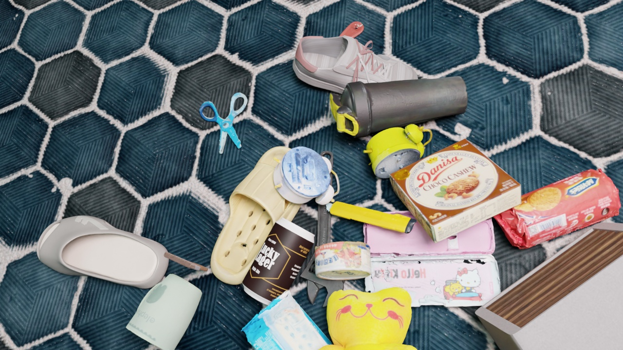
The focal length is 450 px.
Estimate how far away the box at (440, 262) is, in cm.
70.0
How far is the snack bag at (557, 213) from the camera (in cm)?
67.3
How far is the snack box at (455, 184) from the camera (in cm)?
69.3
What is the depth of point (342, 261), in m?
0.658
